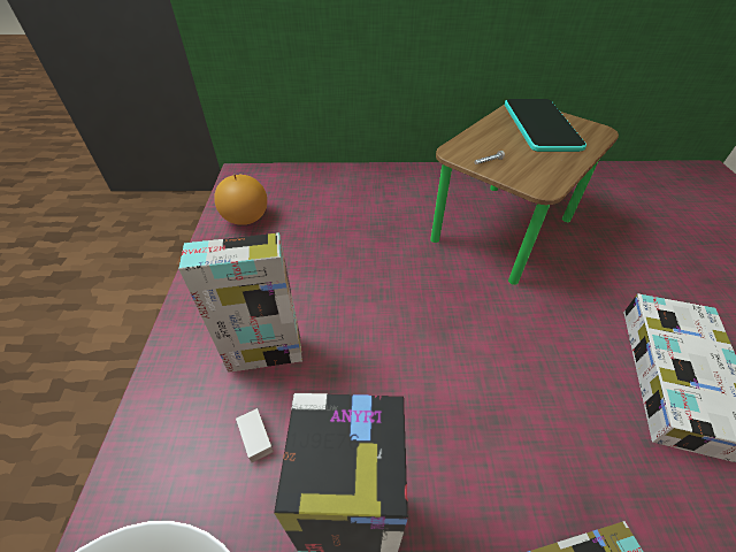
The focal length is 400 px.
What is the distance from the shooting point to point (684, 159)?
83.2 centimetres

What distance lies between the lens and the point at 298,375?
0.484 m

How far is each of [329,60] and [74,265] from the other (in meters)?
1.697

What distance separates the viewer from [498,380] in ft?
1.577

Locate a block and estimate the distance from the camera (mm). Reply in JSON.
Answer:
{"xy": [254, 435], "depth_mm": 418}

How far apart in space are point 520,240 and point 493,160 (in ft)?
0.596

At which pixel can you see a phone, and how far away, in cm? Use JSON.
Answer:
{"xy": [544, 125], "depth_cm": 57.6}

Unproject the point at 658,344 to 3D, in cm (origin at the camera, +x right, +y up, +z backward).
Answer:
(34.0, -8.0, -46.9)

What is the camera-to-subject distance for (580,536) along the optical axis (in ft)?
1.182

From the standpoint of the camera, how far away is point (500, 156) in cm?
52.2

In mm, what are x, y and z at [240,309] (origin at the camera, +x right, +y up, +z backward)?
(-130, -35, -409)

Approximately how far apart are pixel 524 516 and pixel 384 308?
28.3 cm

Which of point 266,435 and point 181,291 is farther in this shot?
point 181,291

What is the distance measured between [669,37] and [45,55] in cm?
218.7

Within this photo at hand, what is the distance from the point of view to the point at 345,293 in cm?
57.5

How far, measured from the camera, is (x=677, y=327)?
48.7 cm

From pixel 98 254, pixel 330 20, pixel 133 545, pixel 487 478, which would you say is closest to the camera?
pixel 133 545

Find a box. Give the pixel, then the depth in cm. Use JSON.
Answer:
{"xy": [684, 375], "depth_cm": 44.1}

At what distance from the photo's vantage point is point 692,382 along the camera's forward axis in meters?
0.436

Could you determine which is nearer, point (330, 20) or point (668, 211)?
point (330, 20)
